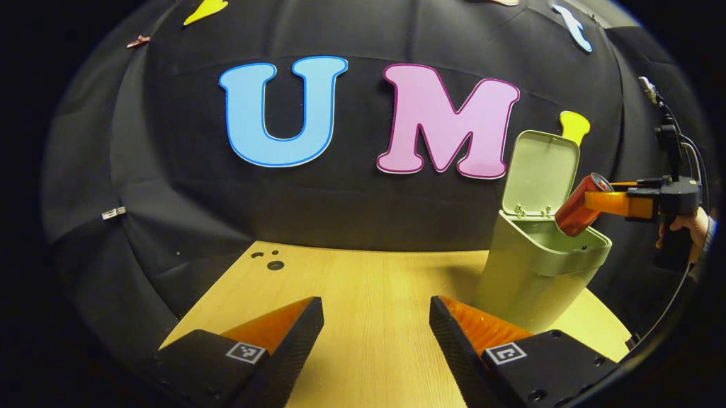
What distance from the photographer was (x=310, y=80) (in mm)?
437

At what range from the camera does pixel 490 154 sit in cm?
52.2

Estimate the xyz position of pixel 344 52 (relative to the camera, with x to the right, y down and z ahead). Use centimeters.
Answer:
(-4.8, -39.1, 40.7)

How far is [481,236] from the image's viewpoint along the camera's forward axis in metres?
0.654

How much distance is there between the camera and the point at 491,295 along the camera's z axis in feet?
1.277

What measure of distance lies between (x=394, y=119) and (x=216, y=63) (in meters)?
0.511

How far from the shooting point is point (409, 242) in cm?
67.0

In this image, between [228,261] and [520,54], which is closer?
[520,54]

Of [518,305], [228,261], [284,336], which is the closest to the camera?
[284,336]

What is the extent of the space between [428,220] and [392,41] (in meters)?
0.552

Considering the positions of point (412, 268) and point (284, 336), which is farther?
point (412, 268)

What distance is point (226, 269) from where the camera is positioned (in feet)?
1.853

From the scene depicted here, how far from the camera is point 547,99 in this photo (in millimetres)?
425

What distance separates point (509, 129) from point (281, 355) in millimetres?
667

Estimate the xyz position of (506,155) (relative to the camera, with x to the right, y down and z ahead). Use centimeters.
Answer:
(39.1, -15.0, 52.0)

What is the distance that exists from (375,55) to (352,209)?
0.450 meters

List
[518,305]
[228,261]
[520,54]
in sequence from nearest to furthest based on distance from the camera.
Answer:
[518,305]
[520,54]
[228,261]

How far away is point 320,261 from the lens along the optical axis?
0.649 metres

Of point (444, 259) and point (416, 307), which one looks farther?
point (444, 259)

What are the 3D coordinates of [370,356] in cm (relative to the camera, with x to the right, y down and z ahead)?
(1.0, 33.5, 34.4)

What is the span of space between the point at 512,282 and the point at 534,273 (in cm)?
6.3

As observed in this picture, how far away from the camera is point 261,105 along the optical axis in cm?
45.7

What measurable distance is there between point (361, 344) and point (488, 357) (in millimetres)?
404
